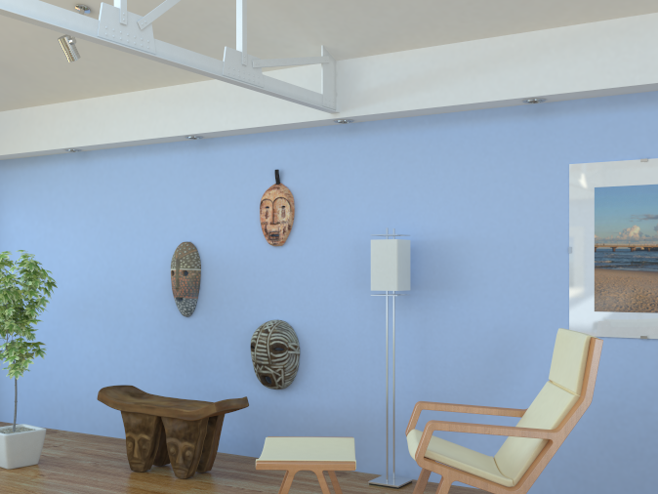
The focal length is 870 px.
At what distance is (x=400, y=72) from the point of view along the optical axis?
16.8 feet

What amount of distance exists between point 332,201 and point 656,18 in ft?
7.09

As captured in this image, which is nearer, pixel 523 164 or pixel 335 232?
pixel 523 164

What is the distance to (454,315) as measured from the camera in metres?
5.12

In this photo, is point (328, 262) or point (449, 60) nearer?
point (449, 60)

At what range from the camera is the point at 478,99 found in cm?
486

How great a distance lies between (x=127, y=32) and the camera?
3783 mm

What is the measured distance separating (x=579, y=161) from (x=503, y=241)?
1.99 feet

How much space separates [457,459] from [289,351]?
185 centimetres

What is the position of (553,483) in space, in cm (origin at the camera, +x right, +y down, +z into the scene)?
(124, 131, 479)

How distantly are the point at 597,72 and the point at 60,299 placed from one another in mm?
4410

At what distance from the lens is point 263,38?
5255 mm

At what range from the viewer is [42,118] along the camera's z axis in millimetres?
6684

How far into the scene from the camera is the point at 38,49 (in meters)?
5.88

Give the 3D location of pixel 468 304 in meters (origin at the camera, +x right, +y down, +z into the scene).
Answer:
(0.81, 0.33, 5.07)

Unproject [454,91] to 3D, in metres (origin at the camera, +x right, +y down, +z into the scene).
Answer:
(0.71, -0.88, 4.94)

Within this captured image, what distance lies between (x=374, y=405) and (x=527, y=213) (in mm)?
1515

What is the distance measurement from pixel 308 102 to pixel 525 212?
4.57ft

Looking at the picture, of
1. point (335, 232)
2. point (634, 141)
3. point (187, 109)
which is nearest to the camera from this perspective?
point (634, 141)

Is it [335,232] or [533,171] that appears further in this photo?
[335,232]

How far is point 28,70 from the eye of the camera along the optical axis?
244 inches

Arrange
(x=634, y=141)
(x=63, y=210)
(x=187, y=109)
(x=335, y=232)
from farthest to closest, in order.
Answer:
1. (x=63, y=210)
2. (x=187, y=109)
3. (x=335, y=232)
4. (x=634, y=141)

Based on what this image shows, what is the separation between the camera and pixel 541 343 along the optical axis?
15.9ft
